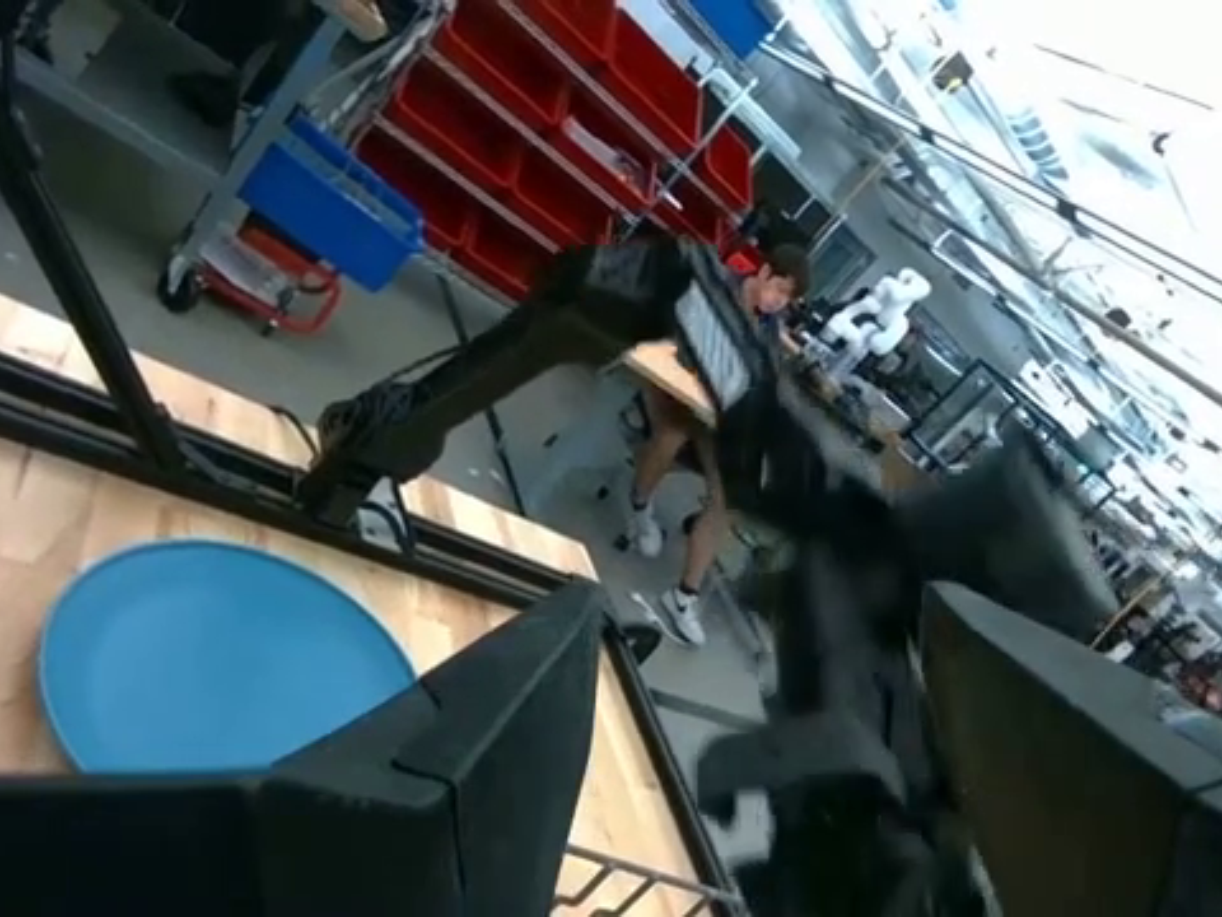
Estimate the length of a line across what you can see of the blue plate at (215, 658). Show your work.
Actual span ~ 25.1 cm
Edges: (39, 660), (400, 650)
Span in pixels = sqrt((400 - 39)**2 + (660 - 650)**2) = 361 px
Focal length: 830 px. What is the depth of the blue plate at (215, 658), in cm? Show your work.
Distance = focal length * actual span / span in pixels = 830 * 25.1 / 361 = 57.7 cm
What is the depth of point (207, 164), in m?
2.194
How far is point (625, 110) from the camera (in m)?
3.532
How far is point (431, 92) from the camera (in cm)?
328.2
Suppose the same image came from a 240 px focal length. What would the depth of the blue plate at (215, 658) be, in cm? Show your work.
Distance = focal length * actual span / span in pixels = 240 * 25.1 / 361 = 16.7 cm
